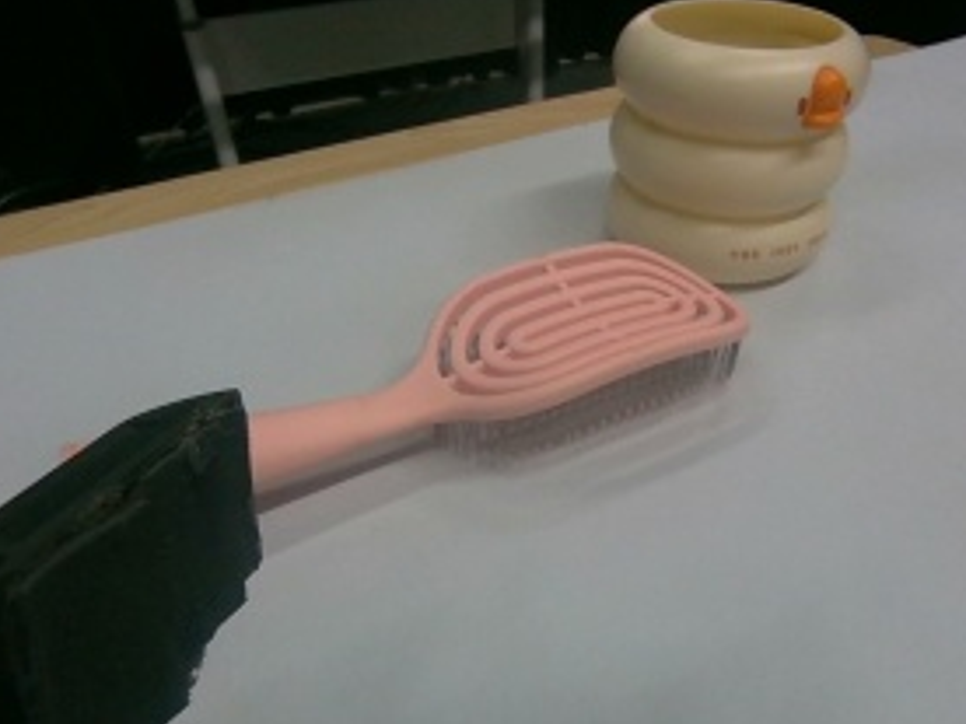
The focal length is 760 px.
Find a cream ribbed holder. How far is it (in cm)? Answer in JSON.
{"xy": [740, 68], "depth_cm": 27.6}
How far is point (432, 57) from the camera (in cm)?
175.1
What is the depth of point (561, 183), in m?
0.413
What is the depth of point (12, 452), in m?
0.252
